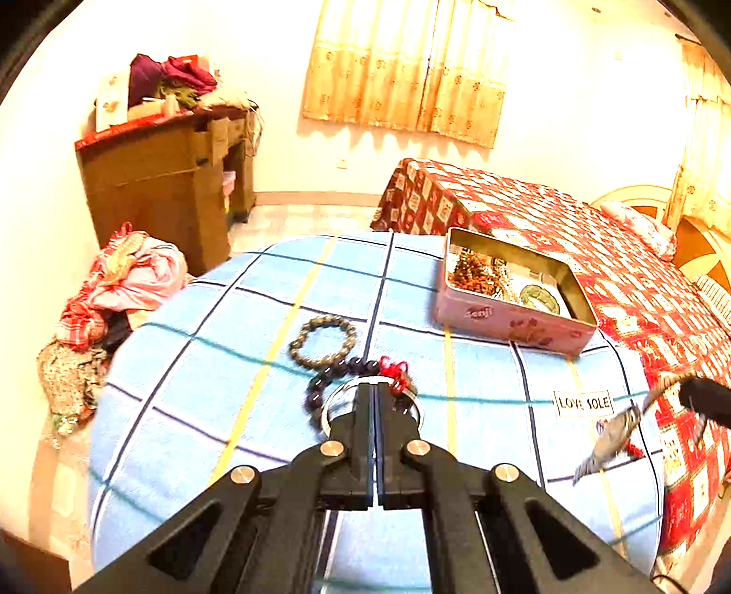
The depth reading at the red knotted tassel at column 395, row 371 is two hundred twenty-one millimetres.
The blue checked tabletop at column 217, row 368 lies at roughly two hundred eleven millimetres from the camera.
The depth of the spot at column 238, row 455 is one hundred fifty-nine millimetres.
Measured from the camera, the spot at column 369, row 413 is one hundred millimetres away.
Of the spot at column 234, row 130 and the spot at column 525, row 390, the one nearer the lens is the spot at column 525, row 390.
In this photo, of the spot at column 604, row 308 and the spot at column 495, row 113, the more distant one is the spot at column 495, row 113.
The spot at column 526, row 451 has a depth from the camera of one hundred eighty-three millimetres.
